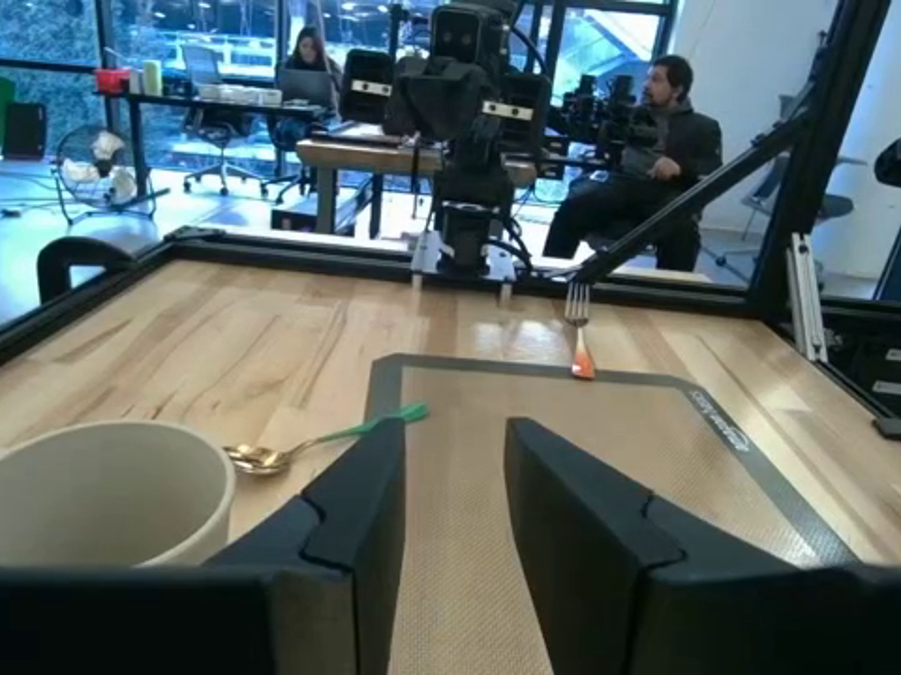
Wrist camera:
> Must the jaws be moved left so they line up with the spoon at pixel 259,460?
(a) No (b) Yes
(b) Yes
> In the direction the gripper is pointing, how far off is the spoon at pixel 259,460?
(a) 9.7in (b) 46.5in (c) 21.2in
(a) 9.7in
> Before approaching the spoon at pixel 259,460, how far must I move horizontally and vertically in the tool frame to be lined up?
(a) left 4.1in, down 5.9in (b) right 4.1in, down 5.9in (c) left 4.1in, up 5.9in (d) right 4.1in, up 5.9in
(a) left 4.1in, down 5.9in
